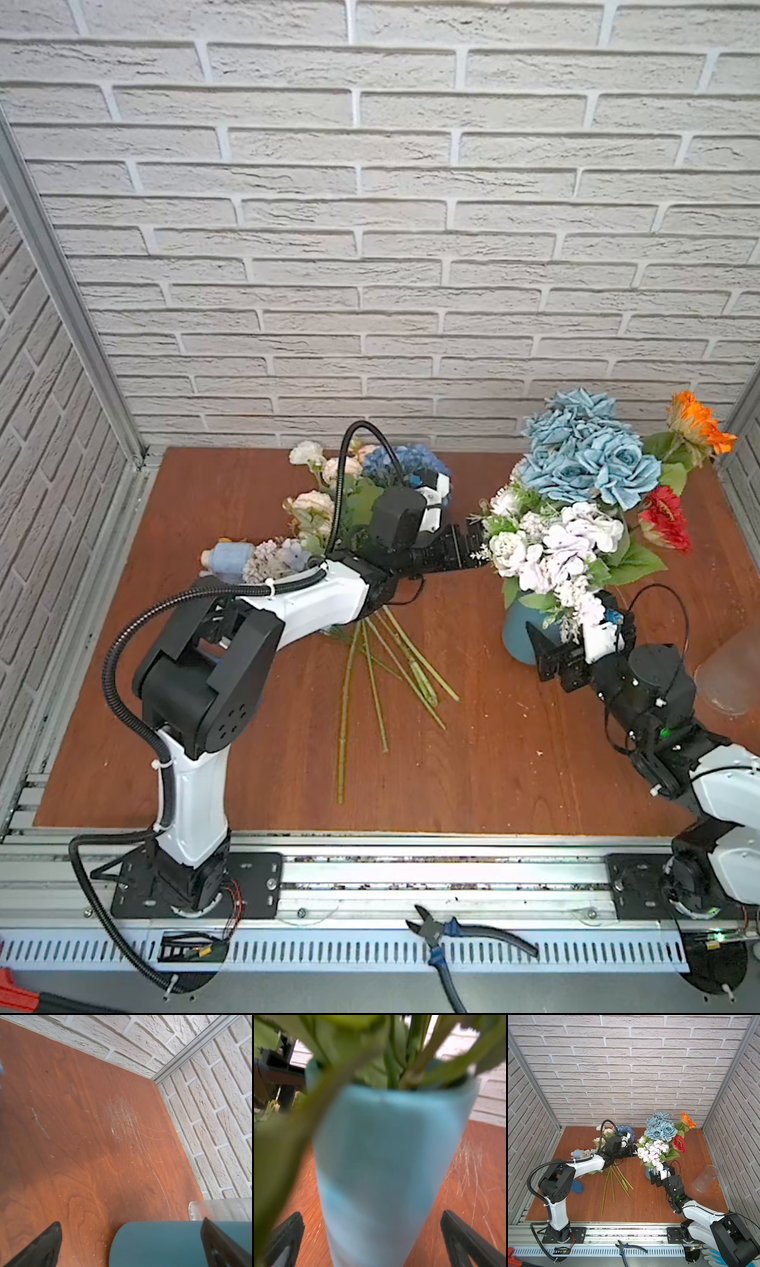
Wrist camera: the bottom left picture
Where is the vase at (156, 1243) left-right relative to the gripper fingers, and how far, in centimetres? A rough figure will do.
It's 3 cm right.
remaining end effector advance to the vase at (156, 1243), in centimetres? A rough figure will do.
It's 4 cm.
